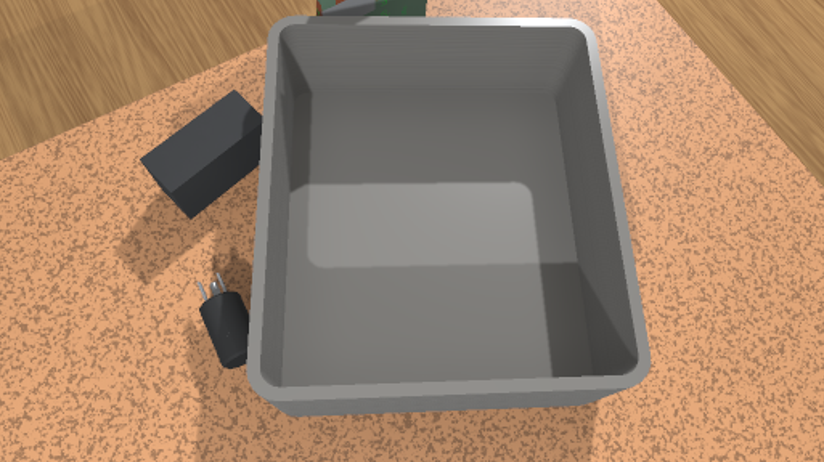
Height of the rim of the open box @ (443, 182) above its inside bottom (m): 0.083
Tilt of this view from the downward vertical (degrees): 20
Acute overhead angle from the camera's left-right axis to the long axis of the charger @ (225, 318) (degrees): 62
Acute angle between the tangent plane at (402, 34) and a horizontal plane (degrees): 90
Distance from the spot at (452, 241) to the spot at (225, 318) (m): 0.158
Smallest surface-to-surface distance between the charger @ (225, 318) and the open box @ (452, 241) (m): 0.004
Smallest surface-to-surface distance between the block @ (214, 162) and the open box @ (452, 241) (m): 0.005
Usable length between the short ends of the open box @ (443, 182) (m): 0.227
